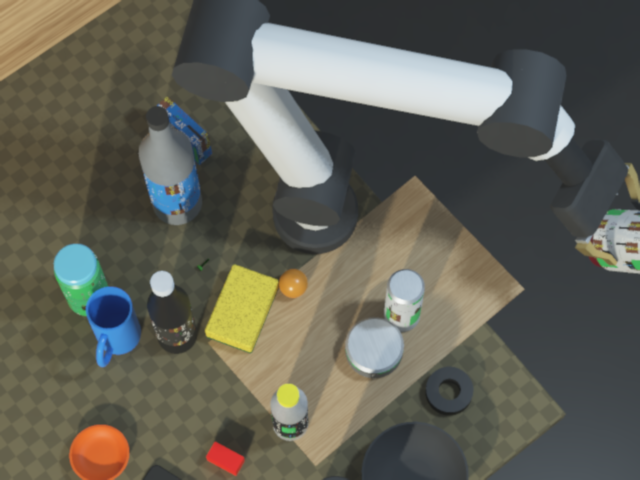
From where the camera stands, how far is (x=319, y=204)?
7.244 ft

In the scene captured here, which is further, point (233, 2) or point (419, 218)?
point (419, 218)

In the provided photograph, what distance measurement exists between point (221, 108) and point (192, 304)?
0.326 m

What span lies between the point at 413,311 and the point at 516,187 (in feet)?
3.974

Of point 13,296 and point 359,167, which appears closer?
point 13,296

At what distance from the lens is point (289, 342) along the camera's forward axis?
232.2 cm

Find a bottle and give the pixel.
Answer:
(289, 412)

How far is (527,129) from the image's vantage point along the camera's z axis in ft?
6.532

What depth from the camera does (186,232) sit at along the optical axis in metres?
2.387

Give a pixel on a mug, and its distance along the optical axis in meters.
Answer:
(109, 316), 2.334 meters

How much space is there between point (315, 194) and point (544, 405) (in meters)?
0.458

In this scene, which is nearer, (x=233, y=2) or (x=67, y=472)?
(x=233, y=2)

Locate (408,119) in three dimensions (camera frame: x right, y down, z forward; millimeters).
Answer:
(195, -265, 3460)

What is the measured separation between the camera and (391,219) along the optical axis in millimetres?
2392

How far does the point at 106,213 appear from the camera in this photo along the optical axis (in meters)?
2.399

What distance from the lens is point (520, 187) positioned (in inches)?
133.85

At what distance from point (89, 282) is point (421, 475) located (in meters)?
0.546

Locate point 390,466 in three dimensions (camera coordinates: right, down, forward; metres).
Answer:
(0.101, 0.324, 2.249)

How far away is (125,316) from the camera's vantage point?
233.4cm
